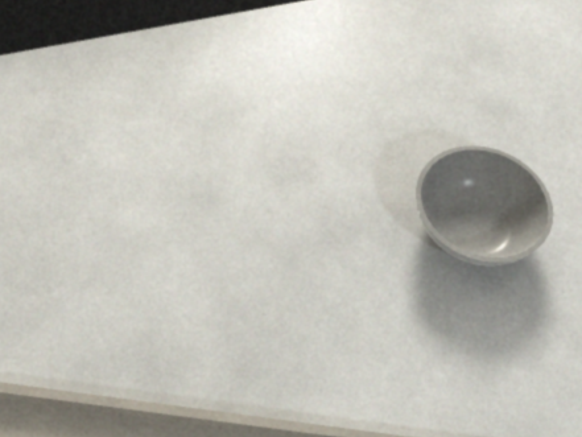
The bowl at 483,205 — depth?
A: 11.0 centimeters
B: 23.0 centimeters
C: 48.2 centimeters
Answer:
C: 48.2 centimeters
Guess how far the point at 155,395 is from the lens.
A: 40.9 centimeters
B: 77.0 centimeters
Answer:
A: 40.9 centimeters
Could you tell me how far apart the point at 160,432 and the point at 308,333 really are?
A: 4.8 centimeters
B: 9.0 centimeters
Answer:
B: 9.0 centimeters
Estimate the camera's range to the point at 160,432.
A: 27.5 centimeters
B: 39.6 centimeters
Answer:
B: 39.6 centimeters
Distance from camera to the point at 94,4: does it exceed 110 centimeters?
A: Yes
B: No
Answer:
B: No
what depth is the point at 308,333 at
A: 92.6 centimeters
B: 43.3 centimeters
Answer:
B: 43.3 centimeters
